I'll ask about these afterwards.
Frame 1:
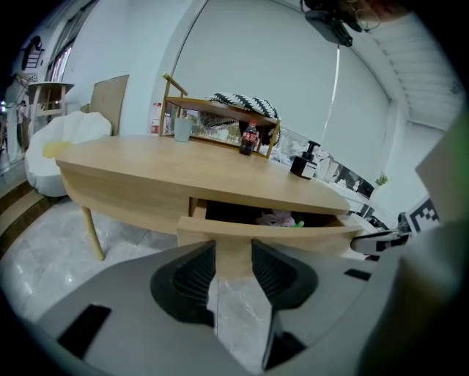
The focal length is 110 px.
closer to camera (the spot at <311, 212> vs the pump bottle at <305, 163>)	The spot at <311, 212>.
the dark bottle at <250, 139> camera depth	18 inches.
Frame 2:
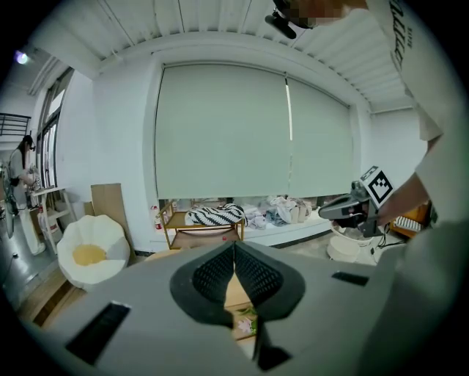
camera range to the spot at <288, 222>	52 inches.
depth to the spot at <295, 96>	49 inches.
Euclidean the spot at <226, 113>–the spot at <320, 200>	82 inches.
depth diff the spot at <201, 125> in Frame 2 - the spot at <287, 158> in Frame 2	-9 inches.
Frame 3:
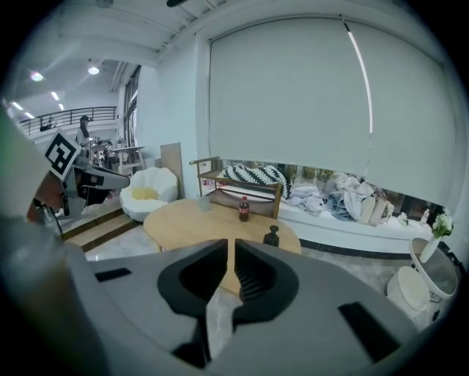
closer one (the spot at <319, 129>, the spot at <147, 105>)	The spot at <319, 129>.
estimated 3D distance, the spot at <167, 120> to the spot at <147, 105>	43 inches.
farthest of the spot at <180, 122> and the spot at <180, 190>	The spot at <180, 190>.
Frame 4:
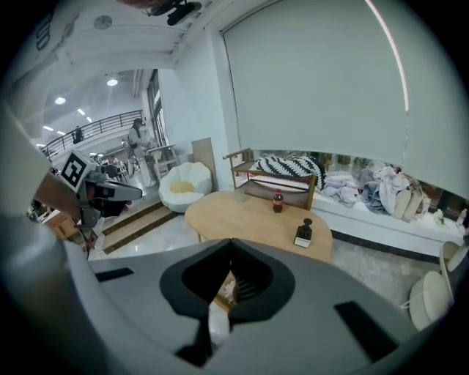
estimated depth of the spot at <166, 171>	93 inches.
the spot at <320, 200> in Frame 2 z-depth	68 inches.
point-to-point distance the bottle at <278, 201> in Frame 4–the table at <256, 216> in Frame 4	6 inches.
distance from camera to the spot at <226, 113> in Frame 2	46 inches.
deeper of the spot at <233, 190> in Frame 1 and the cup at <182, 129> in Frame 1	The cup at <182, 129> in Frame 1.
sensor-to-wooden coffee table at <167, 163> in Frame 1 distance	7 inches.
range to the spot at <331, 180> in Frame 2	63 inches.
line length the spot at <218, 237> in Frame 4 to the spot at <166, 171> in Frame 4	94 inches.
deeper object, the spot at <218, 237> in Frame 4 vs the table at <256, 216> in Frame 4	The table at <256, 216> in Frame 4.
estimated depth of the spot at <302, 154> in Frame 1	15 inches.
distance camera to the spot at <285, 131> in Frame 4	39 inches.
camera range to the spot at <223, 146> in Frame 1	24 inches.
